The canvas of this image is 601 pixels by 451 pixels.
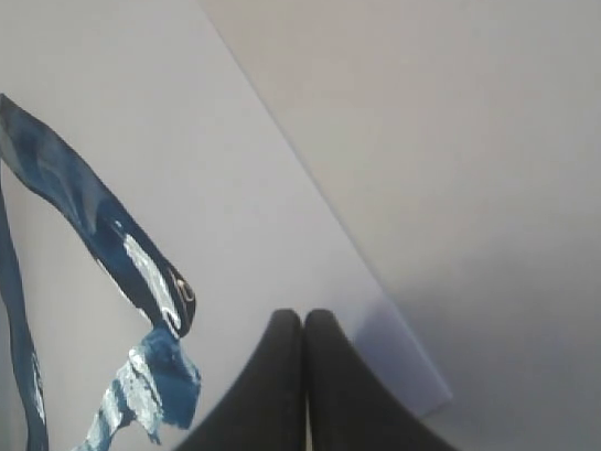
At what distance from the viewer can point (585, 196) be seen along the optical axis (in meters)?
0.096

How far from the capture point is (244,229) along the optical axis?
149 millimetres

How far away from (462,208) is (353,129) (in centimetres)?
3.2

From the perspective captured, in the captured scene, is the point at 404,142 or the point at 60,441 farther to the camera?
the point at 60,441

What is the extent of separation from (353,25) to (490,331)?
0.073 m

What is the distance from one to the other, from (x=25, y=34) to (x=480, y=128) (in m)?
0.207

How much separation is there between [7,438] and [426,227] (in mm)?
246

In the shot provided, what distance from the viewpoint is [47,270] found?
0.223m

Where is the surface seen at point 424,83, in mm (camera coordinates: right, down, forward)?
(26, -30, 114)

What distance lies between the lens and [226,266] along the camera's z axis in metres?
0.155

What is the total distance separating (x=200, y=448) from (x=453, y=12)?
0.092 m

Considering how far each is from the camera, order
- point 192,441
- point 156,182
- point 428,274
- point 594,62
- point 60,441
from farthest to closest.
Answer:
point 60,441 → point 156,182 → point 428,274 → point 594,62 → point 192,441

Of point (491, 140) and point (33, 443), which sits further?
point (33, 443)

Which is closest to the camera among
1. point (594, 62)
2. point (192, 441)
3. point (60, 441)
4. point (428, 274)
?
point (192, 441)

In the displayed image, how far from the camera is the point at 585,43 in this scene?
0.094m

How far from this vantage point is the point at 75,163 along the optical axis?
0.199m

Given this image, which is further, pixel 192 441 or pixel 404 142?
pixel 404 142

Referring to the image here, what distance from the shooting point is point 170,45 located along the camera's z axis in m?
0.167

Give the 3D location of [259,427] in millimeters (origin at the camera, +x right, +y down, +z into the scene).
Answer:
(-5, 27, 74)

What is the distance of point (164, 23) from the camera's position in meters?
0.169

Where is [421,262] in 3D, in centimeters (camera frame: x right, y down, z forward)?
(2.6, 0.8, 11.7)

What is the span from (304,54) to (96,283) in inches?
4.68

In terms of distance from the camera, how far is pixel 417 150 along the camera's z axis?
0.380 ft
